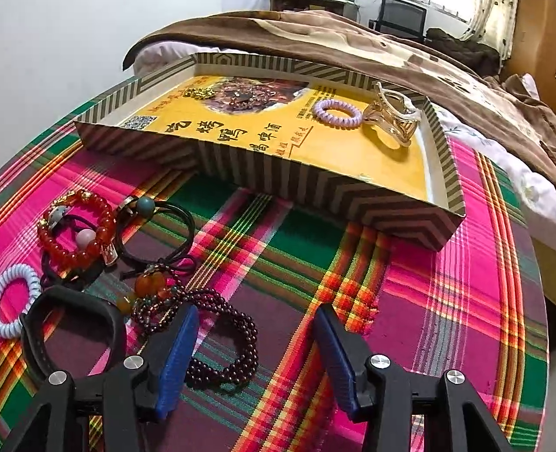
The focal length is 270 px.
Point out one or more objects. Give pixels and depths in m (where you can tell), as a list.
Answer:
- dark beaded bracelet [230, 347]
- counter [409, 282]: 0.142 m

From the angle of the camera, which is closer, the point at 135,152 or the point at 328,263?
the point at 328,263

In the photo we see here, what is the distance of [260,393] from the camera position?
99 mm

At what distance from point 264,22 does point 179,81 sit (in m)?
0.64

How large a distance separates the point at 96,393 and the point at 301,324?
94mm

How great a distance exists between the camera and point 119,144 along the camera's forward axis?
0.614ft

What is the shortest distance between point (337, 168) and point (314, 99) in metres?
0.13

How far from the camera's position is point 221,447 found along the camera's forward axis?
0.08 m

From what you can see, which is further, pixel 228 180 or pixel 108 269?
pixel 228 180

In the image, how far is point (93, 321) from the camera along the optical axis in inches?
4.30

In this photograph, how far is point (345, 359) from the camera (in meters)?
0.08

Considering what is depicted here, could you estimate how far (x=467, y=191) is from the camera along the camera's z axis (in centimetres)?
21.0

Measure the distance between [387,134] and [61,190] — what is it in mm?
311

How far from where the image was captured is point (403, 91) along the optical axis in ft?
0.92

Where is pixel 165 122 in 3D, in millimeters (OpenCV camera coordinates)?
(-109, -104, 236)

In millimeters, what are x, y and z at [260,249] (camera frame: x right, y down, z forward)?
(-10, 13, 149)

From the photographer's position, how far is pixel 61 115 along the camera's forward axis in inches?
36.30

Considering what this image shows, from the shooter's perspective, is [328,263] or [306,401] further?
[328,263]
